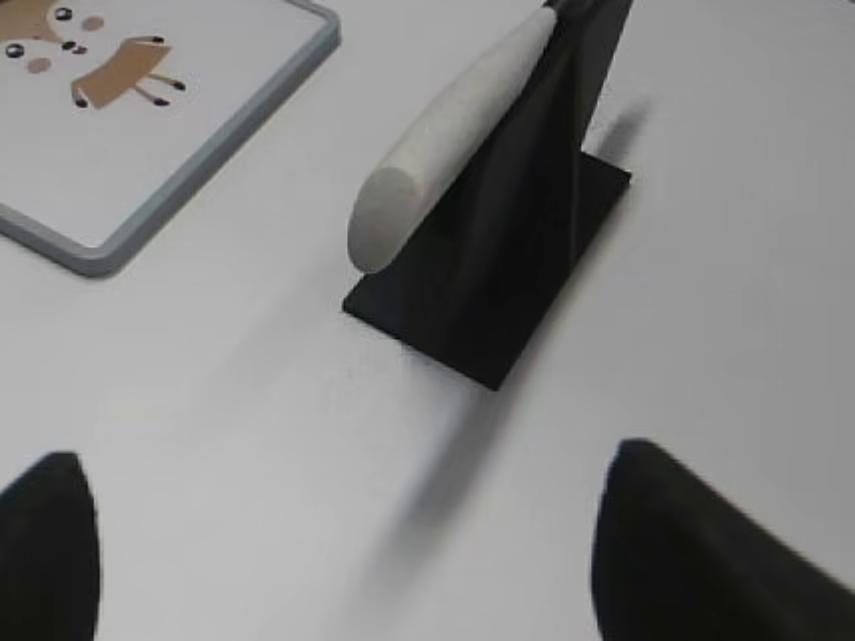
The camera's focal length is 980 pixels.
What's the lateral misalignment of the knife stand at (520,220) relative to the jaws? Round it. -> 8 cm right
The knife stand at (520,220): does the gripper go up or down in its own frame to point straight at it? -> down
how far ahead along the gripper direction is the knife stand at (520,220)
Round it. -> 31 cm
